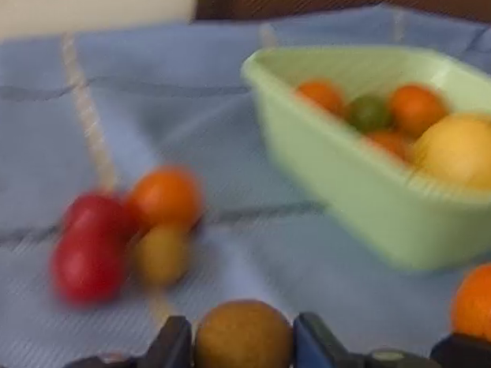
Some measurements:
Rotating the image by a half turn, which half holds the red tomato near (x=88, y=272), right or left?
right
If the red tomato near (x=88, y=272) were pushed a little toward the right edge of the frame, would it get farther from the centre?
no
